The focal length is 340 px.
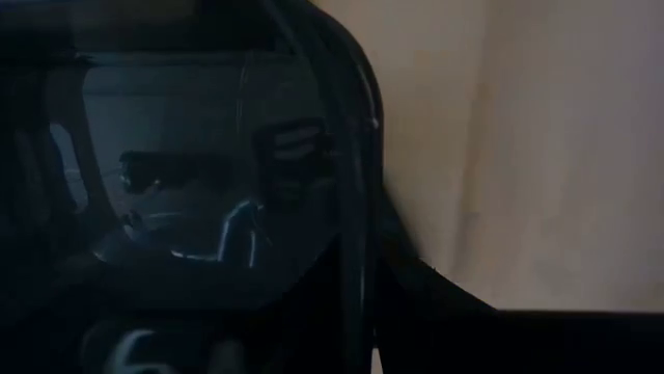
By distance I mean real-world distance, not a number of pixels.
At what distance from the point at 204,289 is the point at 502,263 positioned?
198mm

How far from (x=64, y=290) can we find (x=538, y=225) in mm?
317

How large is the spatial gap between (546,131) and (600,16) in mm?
61

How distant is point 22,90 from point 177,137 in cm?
10.2

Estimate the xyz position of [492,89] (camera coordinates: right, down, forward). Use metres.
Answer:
(0.090, -0.057, 0.190)

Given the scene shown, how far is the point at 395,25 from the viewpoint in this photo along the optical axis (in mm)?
189

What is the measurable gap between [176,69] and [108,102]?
4.9 centimetres

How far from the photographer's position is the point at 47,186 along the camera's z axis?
8.71 inches

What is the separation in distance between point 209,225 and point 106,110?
0.09 metres

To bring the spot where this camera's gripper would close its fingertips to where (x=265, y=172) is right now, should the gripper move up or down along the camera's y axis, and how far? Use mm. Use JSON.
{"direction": "up", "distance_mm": 30}

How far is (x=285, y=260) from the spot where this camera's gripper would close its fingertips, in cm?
12.1

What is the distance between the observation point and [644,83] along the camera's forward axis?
6.88 inches

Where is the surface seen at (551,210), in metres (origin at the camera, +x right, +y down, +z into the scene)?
(0.131, 0.012, 0.202)

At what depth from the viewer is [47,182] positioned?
0.724 feet

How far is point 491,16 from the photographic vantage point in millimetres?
180

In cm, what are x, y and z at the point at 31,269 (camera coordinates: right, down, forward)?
(-20.7, 5.4, 22.7)

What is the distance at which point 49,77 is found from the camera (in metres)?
0.20

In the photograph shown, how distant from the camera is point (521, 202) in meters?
0.20

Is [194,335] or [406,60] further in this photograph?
[406,60]

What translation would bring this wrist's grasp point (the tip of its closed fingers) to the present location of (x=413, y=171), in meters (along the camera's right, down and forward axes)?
(0.039, -0.031, 0.102)

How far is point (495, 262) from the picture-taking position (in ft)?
0.72

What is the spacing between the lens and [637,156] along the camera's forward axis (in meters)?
0.18

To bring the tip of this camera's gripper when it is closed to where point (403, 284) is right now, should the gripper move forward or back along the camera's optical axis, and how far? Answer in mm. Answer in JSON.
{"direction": "back", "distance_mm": 40}

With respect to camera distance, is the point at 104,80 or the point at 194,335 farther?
the point at 104,80
